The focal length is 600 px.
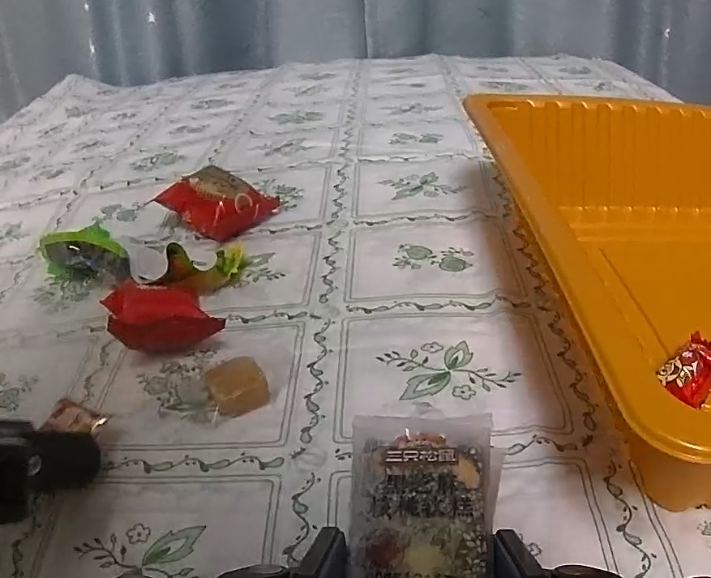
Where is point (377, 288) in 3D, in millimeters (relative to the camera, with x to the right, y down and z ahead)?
(10, 0, 286)

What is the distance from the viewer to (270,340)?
0.849 feet

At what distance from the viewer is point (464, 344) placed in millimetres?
245

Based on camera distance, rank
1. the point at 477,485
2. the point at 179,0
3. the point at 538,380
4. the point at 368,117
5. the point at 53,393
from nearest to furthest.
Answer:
the point at 477,485
the point at 538,380
the point at 53,393
the point at 368,117
the point at 179,0

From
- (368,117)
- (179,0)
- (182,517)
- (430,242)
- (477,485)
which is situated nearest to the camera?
(477,485)

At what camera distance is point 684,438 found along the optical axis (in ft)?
0.364

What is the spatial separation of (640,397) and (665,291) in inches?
6.70

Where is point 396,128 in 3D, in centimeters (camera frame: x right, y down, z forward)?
(3.1, -13.0, 47.6)

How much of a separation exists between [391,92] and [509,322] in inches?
15.17

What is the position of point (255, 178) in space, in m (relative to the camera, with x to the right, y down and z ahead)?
(-0.068, -0.076, 0.408)

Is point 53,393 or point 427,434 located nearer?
point 427,434

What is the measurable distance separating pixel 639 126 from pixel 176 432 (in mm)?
300

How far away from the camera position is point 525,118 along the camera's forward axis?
0.329 m

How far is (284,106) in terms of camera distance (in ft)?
1.851

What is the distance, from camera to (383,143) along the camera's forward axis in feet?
1.470

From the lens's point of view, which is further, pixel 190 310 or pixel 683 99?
pixel 683 99

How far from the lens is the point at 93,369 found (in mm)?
255

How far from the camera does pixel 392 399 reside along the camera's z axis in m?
0.220

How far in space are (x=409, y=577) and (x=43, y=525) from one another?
13.8 centimetres

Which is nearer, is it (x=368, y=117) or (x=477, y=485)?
(x=477, y=485)

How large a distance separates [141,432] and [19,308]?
15.1 centimetres

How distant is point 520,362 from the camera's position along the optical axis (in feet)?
0.761

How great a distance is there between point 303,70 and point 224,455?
60.4 centimetres
